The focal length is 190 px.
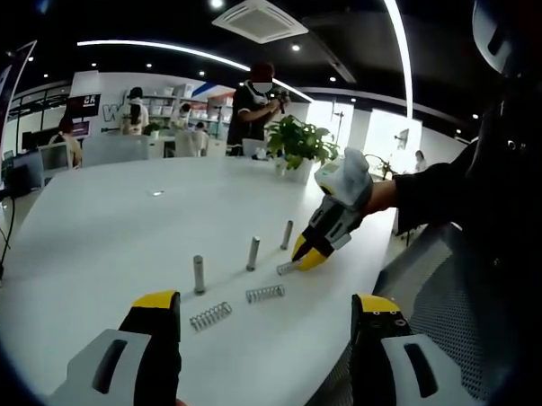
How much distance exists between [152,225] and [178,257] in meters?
0.124

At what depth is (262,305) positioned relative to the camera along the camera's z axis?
8.79 inches

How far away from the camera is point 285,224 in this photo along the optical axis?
18.59 inches

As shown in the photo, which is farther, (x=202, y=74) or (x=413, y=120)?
(x=202, y=74)

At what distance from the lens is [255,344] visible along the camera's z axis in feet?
0.546

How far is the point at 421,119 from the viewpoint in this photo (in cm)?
355.4

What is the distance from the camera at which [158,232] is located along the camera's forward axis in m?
0.328

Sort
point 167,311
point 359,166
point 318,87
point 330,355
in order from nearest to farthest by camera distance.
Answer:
point 167,311, point 330,355, point 359,166, point 318,87

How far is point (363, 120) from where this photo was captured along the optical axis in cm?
478.8

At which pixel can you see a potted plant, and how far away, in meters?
[298, 146], 0.888 meters

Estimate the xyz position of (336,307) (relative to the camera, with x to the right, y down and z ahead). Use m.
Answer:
(0.095, 0.151, 0.234)

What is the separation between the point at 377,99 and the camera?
4123 millimetres

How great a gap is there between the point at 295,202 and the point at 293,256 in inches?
13.72

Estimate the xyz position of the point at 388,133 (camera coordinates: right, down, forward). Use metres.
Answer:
(3.278, -1.965, 4.324)

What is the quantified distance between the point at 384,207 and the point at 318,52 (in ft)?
14.204

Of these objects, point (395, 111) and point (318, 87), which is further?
point (318, 87)

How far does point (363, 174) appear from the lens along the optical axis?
0.234m

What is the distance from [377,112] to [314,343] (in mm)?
5961
